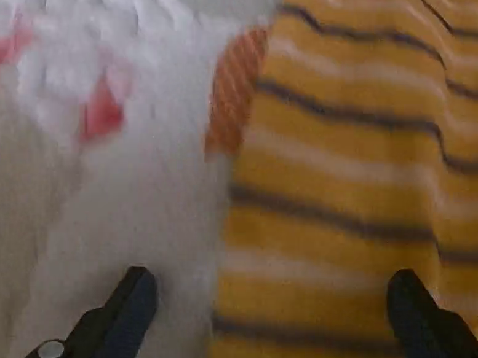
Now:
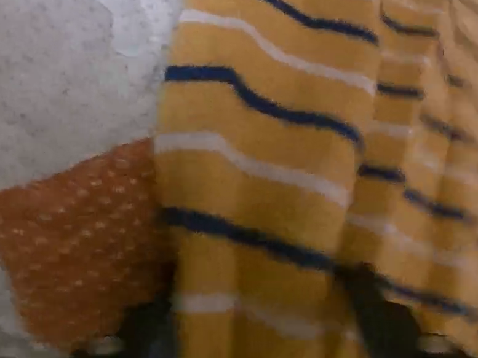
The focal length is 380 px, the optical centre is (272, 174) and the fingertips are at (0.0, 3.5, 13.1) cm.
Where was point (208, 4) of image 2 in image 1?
[250, 246]
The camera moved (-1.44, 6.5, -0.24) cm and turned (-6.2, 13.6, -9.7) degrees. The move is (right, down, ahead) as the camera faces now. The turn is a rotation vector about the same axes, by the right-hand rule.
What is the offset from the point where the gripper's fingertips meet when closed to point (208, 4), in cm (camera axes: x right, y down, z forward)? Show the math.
In image 1: (250, 246)
Lens distortion: too large to triangulate
Depth by eye ≈ 12.2 cm
Right of the camera ≈ -2.2 cm
Down from the camera ≈ -5.9 cm
From the fingertips = (right, down, depth) - fingertips = (-2.2, -5.9, 12.2) - (0.0, 3.5, 13.1) = (-2.2, -9.4, -0.9) cm
Would the fingertips close on that exact spot? no
